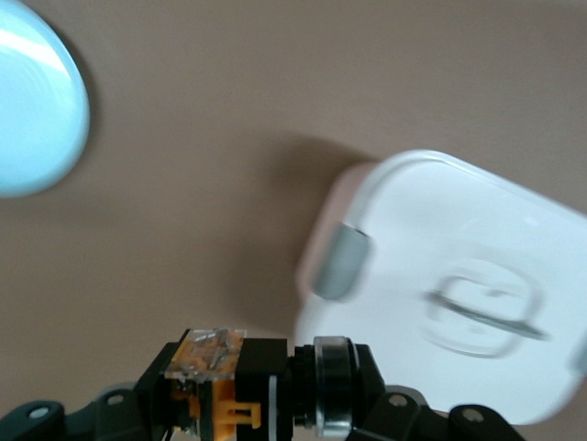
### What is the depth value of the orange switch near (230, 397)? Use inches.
4.8in

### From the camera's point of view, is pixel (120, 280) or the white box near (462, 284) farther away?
Pixel (120, 280)

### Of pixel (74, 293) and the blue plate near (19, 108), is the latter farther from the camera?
No

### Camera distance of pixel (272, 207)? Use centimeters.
46.0cm

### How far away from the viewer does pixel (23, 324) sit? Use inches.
17.2in

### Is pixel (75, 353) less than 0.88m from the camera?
Yes

